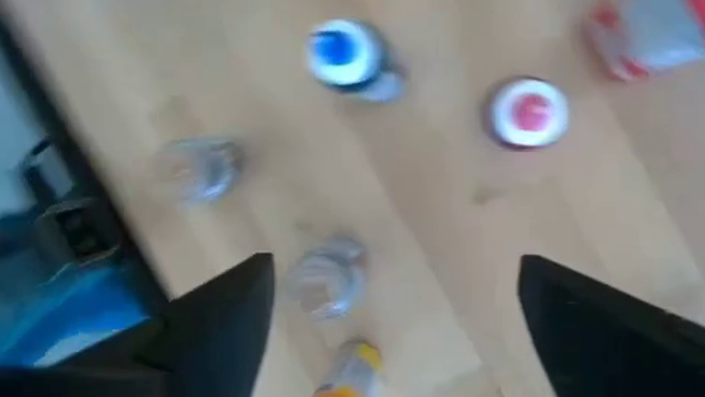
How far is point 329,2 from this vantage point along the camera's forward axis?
29.4 cm

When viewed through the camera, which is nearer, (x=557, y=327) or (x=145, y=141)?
(x=557, y=327)

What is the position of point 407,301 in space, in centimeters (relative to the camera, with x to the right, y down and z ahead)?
(3.8, 7.0, 31.0)

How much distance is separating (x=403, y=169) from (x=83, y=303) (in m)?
0.257

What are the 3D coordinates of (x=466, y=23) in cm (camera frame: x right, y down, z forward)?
(7.0, -10.7, 27.7)

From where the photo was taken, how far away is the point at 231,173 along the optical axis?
303 millimetres

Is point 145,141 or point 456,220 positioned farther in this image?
point 145,141

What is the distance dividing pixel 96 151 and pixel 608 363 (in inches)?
14.66

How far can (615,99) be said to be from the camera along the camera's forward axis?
0.264 meters

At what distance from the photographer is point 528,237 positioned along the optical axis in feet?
0.937

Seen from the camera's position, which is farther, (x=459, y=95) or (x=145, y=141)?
(x=145, y=141)

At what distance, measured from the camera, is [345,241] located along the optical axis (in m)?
0.309

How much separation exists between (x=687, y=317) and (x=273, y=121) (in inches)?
11.36

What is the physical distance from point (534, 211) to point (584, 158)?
43 mm

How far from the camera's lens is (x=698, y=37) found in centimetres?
15.6

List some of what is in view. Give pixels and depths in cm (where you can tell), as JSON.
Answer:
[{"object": "blue-capped bottle", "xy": [342, 55], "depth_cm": 19.9}, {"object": "clear jar", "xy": [325, 278]}, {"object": "red-capped bottle", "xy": [526, 113], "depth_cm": 18.5}]

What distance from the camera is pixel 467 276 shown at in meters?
0.298

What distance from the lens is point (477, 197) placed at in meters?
0.290
